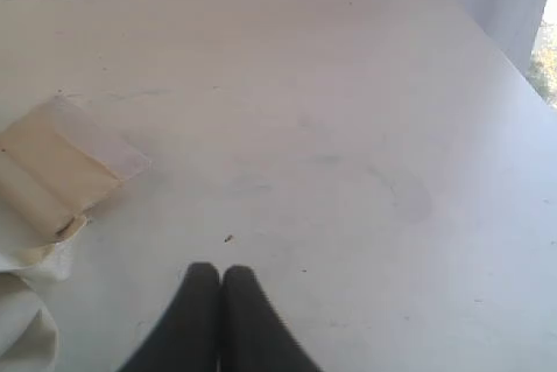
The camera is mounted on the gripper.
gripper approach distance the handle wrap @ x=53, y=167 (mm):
250
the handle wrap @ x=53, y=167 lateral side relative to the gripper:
left
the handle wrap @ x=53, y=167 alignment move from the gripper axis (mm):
107 left; 68 down
